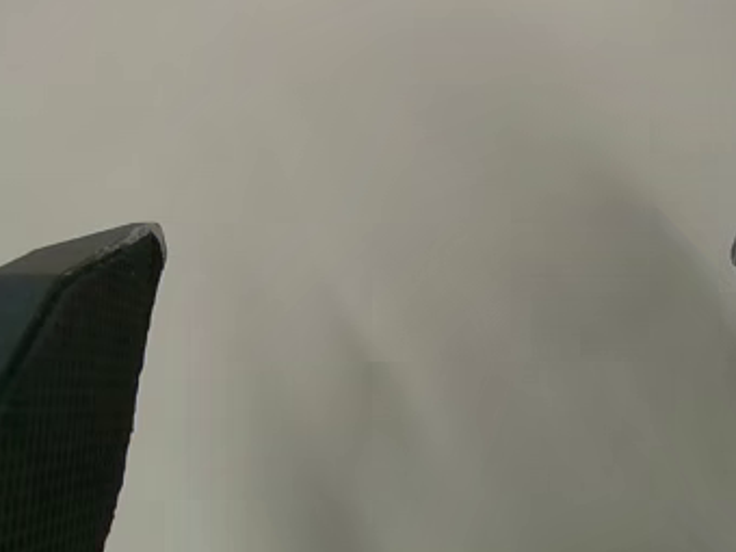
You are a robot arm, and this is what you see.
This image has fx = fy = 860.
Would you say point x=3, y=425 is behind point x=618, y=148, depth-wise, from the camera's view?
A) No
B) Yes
A

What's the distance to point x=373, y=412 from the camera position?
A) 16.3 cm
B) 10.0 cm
A

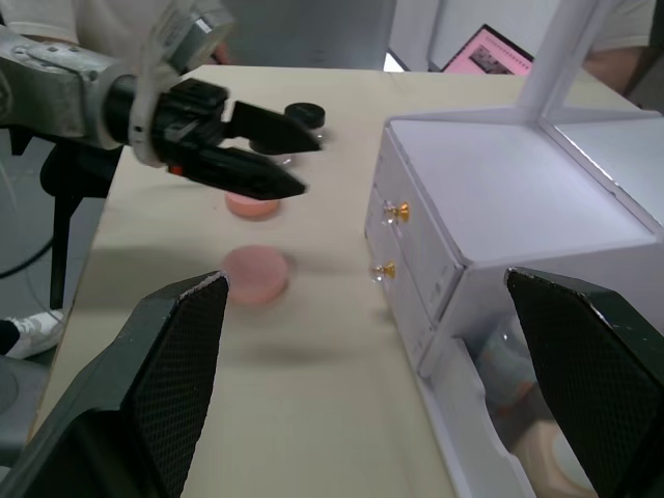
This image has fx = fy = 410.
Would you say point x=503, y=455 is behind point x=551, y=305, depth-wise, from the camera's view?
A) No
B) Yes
B

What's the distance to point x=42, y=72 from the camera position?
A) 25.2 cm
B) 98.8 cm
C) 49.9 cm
A

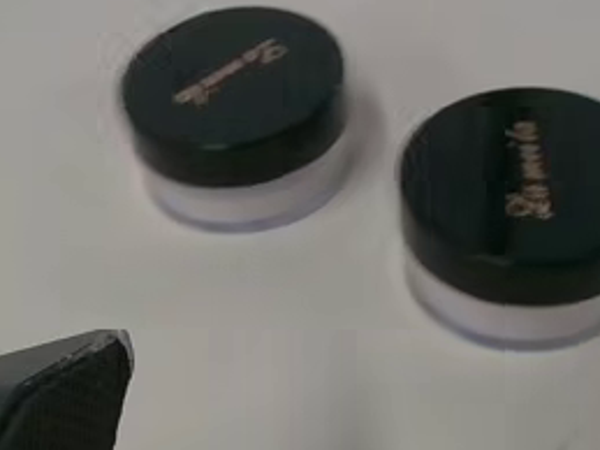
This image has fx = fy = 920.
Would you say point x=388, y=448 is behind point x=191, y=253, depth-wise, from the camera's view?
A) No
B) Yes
A

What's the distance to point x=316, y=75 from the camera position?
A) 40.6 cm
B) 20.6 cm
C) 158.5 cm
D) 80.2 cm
B

